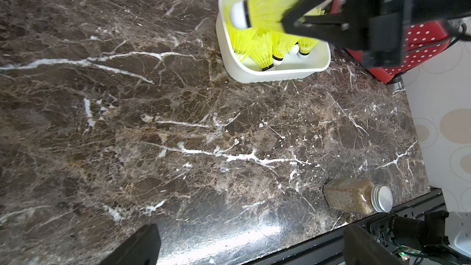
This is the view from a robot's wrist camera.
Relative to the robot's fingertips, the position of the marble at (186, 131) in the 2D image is higher.
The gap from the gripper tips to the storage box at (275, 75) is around 299 mm.
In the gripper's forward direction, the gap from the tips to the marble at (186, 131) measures 217 mm.
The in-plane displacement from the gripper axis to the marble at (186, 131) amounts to 106 mm to the left and 65 mm down.
